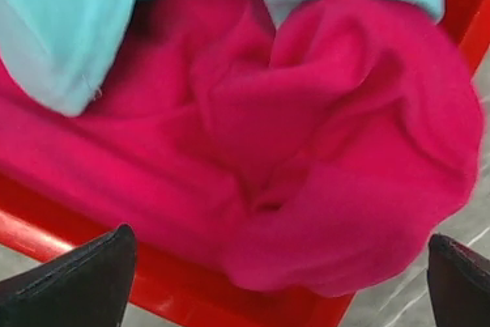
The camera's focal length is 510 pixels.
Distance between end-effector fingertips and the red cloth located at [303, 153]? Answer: The fingertips are 7.3 cm from the red cloth located at [303, 153].
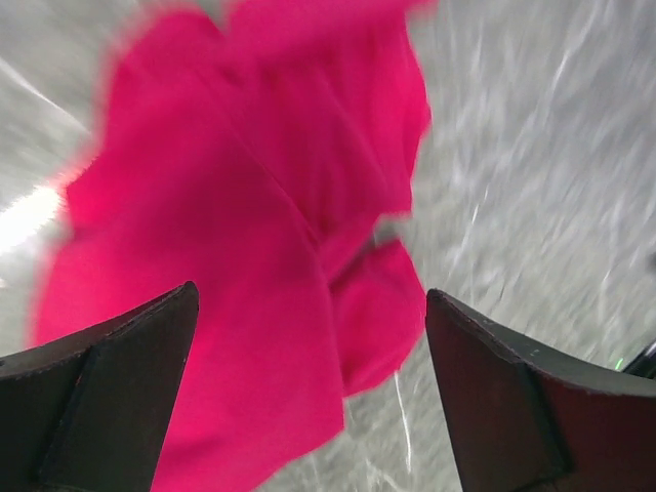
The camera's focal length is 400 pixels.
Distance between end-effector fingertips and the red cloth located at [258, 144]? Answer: The fingertips are 8.2 cm from the red cloth located at [258, 144].
